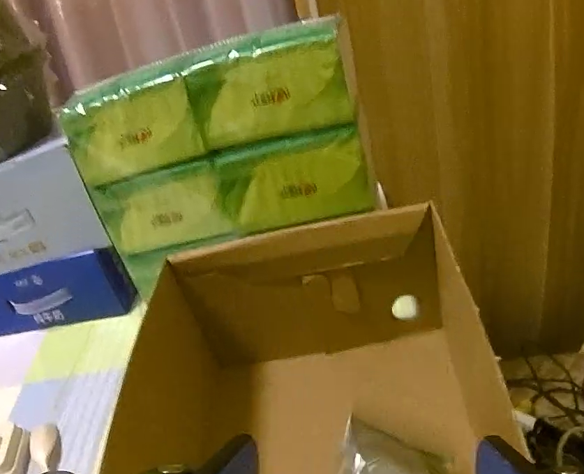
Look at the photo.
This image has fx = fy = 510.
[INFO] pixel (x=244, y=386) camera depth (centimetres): 44.1
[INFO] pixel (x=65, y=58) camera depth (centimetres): 135.7
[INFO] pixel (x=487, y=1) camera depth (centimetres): 57.3
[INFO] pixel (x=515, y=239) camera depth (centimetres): 76.3
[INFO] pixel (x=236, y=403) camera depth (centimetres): 42.7
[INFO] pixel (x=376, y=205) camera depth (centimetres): 47.2
